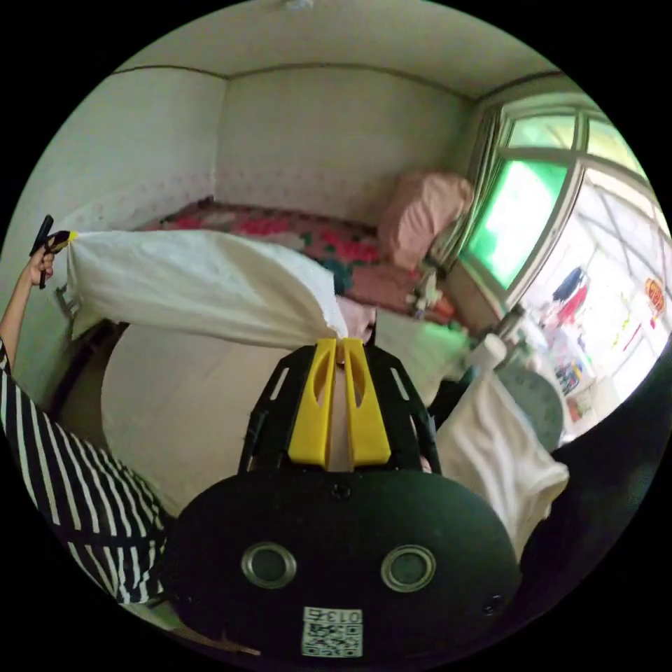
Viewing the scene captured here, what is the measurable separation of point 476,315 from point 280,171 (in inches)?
105.90

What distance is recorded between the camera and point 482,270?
1.260 m

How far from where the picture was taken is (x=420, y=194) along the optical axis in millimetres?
1254

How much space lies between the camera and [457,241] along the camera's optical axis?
1406 millimetres

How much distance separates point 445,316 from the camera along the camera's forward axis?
3.788 ft

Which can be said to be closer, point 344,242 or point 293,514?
point 293,514

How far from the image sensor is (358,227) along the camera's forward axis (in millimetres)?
2105

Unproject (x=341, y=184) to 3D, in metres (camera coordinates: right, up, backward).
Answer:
(0.036, 1.934, -1.934)

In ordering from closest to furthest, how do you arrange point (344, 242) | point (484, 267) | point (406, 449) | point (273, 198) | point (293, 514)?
point (293, 514)
point (406, 449)
point (484, 267)
point (344, 242)
point (273, 198)

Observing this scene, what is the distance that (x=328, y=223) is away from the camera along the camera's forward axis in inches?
78.63

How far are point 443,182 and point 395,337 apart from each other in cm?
153.6

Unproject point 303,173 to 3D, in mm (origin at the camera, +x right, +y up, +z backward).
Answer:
(-431, 2100, -1879)

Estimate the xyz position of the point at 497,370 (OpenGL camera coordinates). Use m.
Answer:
(0.671, -0.113, -0.665)

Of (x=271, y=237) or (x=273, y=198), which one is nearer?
(x=271, y=237)

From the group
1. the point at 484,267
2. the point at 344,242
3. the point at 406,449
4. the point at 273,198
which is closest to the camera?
the point at 406,449

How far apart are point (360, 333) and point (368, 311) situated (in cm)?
15.1

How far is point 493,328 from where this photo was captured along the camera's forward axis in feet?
2.479

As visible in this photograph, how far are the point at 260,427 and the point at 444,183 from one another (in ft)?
6.517

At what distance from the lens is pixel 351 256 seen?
1468mm

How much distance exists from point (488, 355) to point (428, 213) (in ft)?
4.323

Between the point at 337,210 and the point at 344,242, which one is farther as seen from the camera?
the point at 337,210

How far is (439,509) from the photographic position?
3.8 centimetres

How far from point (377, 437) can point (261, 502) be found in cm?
4.3
